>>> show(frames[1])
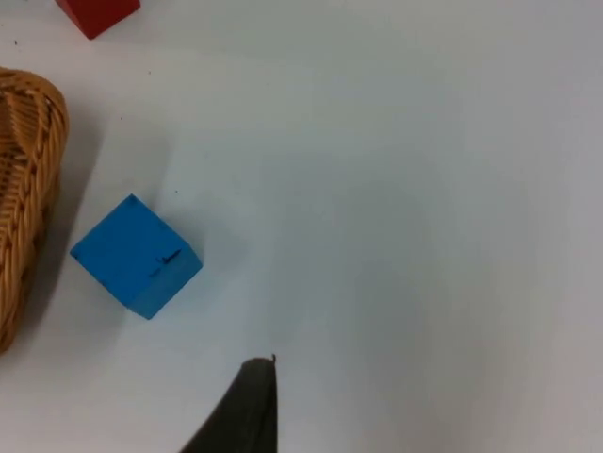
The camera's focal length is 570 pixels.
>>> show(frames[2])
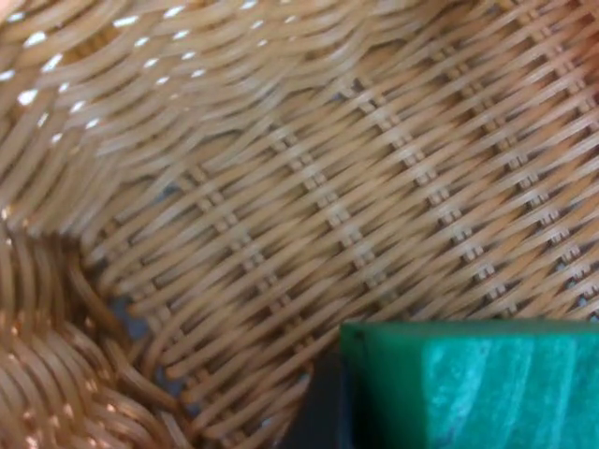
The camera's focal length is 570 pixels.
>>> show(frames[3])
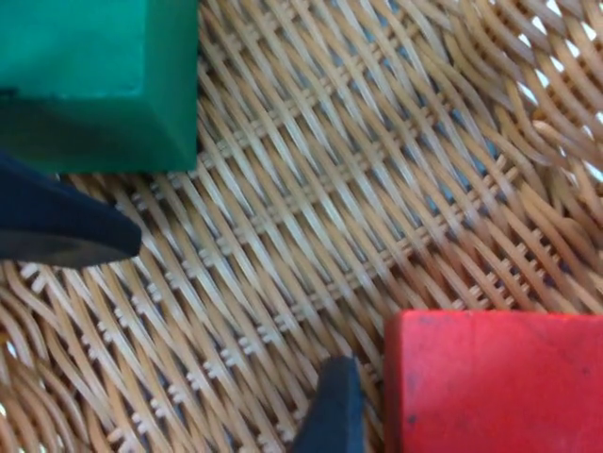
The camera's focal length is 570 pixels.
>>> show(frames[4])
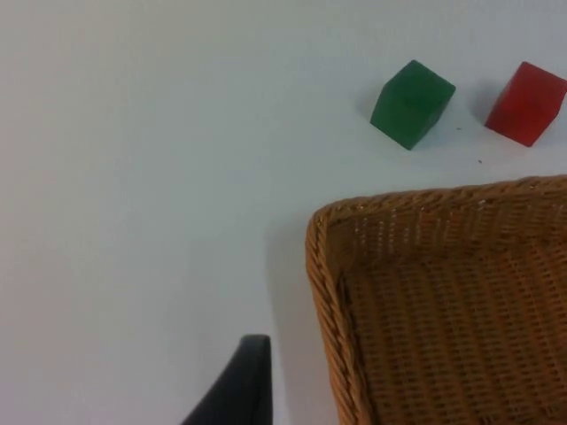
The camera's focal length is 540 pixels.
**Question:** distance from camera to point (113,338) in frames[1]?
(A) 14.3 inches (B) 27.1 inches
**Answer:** (A)

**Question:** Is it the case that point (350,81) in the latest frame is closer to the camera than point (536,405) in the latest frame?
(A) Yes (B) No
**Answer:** (B)

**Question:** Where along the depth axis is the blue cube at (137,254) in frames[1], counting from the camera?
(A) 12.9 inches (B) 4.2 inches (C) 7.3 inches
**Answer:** (A)

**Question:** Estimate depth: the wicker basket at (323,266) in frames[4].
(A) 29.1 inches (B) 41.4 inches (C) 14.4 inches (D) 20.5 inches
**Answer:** (C)

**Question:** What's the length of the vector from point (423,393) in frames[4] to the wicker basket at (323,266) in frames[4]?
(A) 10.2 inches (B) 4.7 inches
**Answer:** (B)

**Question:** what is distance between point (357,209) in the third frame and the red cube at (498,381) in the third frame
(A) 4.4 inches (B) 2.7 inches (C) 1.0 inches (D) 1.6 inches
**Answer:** (B)

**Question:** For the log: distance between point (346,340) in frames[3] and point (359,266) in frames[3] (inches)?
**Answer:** 0.8 inches

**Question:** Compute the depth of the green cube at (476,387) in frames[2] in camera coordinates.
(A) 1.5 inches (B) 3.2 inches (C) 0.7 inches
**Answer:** (B)

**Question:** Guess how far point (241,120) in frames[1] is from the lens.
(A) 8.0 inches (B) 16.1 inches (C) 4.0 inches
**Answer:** (B)

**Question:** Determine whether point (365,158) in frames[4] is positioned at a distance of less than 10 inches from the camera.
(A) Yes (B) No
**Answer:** (B)

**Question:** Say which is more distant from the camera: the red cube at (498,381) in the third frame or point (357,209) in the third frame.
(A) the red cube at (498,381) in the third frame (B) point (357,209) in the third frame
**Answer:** (B)

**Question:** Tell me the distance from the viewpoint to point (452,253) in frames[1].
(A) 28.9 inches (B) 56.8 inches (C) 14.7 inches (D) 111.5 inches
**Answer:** (C)

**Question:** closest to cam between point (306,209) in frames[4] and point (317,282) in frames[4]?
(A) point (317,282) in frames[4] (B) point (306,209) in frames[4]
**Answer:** (A)

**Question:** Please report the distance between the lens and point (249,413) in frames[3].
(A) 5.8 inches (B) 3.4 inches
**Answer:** (A)

